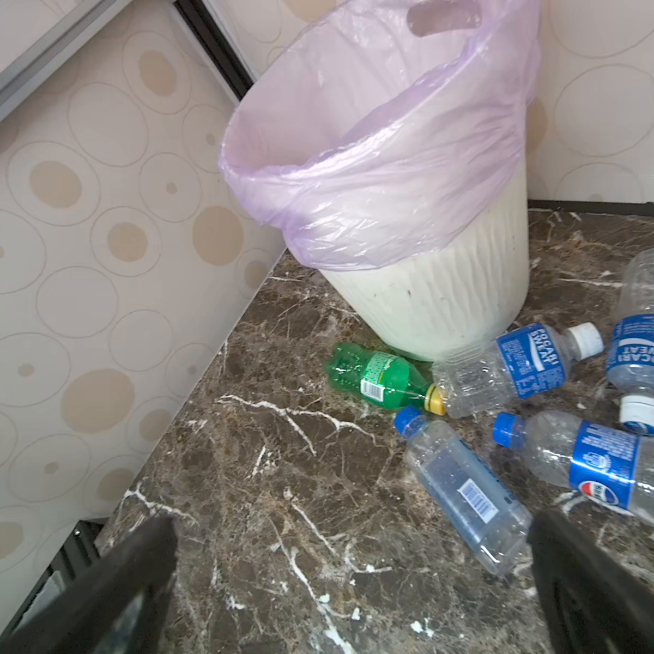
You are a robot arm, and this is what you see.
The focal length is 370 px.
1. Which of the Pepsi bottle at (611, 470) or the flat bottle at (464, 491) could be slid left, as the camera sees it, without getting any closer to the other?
The flat bottle.
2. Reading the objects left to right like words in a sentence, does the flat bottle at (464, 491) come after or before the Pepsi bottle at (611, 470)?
Before.
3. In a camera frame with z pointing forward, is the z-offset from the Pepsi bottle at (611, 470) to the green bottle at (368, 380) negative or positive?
Positive.
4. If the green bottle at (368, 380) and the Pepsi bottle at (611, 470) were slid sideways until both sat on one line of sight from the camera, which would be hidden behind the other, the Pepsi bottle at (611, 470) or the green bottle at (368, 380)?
The green bottle.
